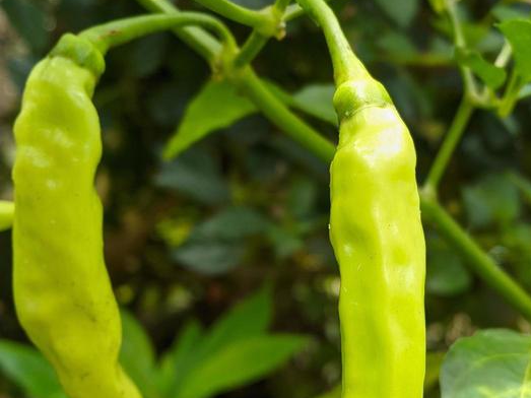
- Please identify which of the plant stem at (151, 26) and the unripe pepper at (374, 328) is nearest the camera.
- the unripe pepper
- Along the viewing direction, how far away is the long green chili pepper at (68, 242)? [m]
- 0.237 metres
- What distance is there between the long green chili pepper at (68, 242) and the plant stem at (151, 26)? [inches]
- 2.1 inches
